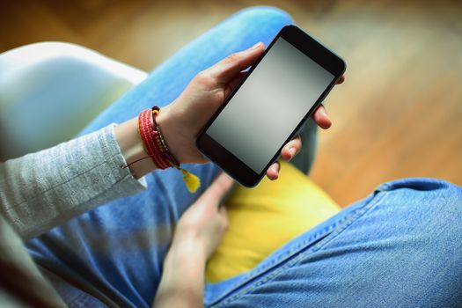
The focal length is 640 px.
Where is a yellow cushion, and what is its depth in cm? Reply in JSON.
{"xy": [267, 220], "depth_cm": 67.7}
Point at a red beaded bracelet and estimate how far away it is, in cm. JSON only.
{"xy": [161, 147], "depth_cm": 58.7}
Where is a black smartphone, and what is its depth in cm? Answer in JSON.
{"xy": [270, 105], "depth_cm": 58.5}
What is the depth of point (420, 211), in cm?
57.7
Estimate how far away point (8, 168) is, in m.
0.571
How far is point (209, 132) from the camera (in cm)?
57.1
